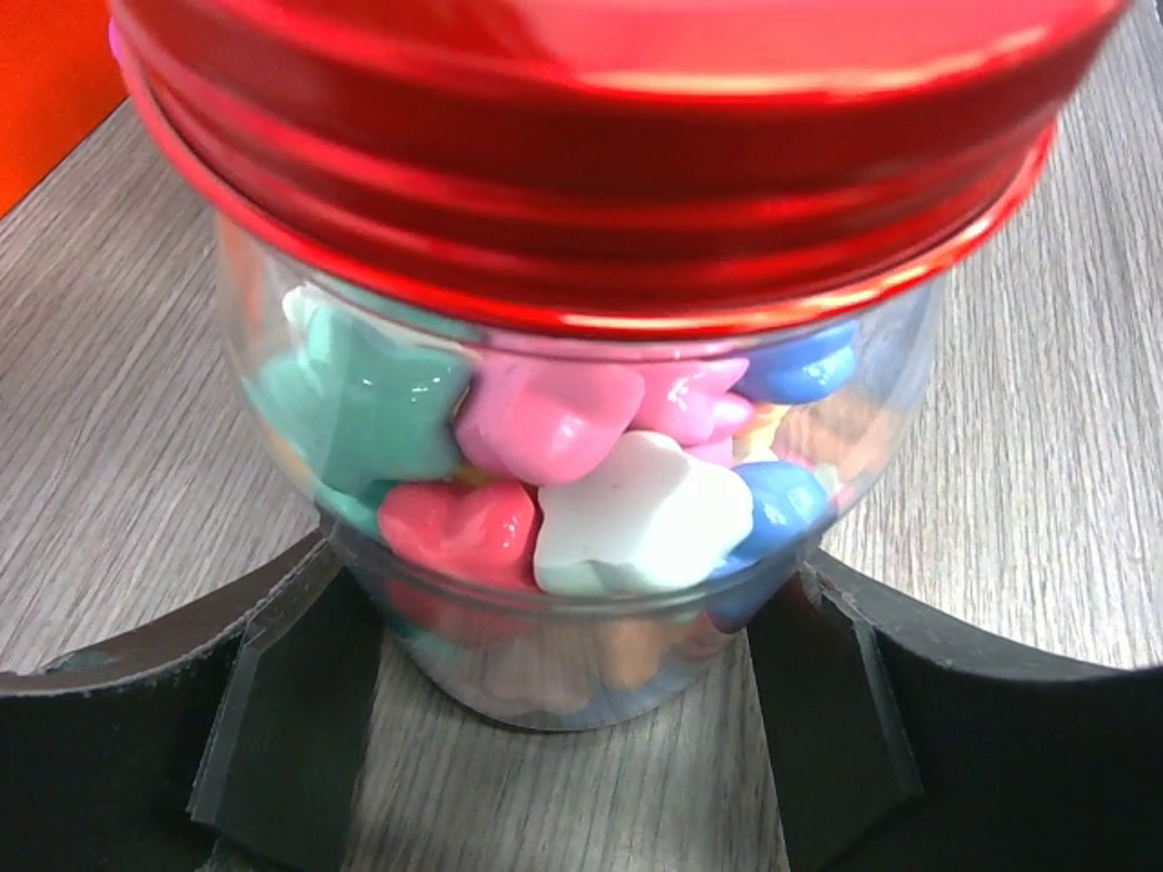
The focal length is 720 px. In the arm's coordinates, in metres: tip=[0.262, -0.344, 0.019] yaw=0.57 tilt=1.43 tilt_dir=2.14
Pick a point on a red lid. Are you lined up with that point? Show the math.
Red lid: pixel (584, 168)
Going straight down, the gripper lands at: (566, 541)
Gap right in the picture ≈ 0.001 m
Gap up in the picture ≈ -0.024 m (as if seen from straight overhead; perspective puts the point's pixel above the landing spot)
Picture right, in the arm's axes = (cos(yaw), sin(yaw)) = (cos(0.57), sin(0.57)) = (0.842, 0.540)
Picture up, in the arm's axes = (-sin(yaw), cos(yaw)) = (-0.540, 0.842)
Move = gap right * picture right + gap up * picture up = 0.001 * (0.842, 0.540) + (-0.024) * (-0.540, 0.842) = (0.014, -0.020) m
New position = tip + move = (0.262, -0.344) + (0.014, -0.020) = (0.276, -0.364) m
Length of the move = sqrt(0.014^2 + (-0.020)^2) = 0.024 m
Lined up (within 0.02 m)? 0.024 >= 0.02, so no
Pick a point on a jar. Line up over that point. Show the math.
Jar: pixel (584, 271)
Going straight down, the gripper lands at: (566, 541)
Gap right in the picture ≈ 0.001 m
Gap up in the picture ≈ -0.024 m (as if seen from straight overhead; perspective puts the point's pixel above the landing spot)
Picture right, in the arm's axes = (cos(yaw), sin(yaw)) = (cos(0.57), sin(0.57)) = (0.842, 0.540)
Picture up, in the arm's axes = (-sin(yaw), cos(yaw)) = (-0.540, 0.842)
Move = gap right * picture right + gap up * picture up = 0.001 * (0.842, 0.540) + (-0.024) * (-0.540, 0.842) = (0.014, -0.020) m
New position = tip + move = (0.262, -0.344) + (0.014, -0.020) = (0.276, -0.364) m
Length of the move = sqrt(0.014^2 + (-0.020)^2) = 0.024 m
Already lined up (within 0.02 m)? 0.024 >= 0.02, so no
